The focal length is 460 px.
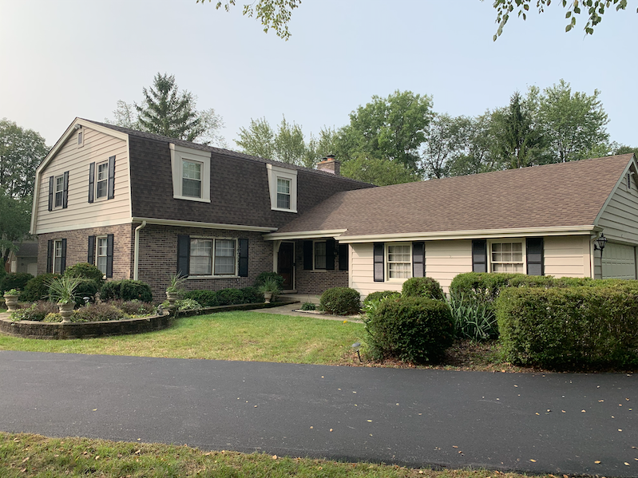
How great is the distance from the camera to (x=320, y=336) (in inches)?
392

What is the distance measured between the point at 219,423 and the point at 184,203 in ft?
40.2

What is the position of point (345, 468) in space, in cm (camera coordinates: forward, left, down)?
(379, -22, 191)

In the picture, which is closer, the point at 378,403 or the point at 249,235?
the point at 378,403

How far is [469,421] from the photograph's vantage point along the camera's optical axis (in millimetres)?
4916

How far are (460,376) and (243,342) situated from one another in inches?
175

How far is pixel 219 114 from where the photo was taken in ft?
143

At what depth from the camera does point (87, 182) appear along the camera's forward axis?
1740cm

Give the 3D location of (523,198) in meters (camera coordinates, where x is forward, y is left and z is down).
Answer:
(14.13, -6.33, -1.26)

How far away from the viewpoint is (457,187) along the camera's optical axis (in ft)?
55.9

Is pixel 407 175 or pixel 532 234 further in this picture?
pixel 407 175

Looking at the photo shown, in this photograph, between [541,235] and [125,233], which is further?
[125,233]

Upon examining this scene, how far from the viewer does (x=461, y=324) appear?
9.33 meters

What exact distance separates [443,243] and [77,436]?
11396 millimetres

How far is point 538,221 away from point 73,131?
17.2 m

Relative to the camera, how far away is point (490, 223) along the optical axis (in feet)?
43.1

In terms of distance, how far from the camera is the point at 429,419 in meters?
4.99

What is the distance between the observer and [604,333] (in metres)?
6.98

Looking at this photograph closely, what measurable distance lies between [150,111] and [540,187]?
36.6 metres

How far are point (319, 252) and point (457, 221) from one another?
21.9 ft

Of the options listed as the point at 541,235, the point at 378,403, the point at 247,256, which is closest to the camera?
the point at 378,403

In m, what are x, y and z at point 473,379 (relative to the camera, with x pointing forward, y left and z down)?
(6.65, -2.26, 2.05)

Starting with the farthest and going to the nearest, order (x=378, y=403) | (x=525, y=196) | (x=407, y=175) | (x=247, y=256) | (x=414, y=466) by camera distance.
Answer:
(x=407, y=175)
(x=247, y=256)
(x=525, y=196)
(x=378, y=403)
(x=414, y=466)
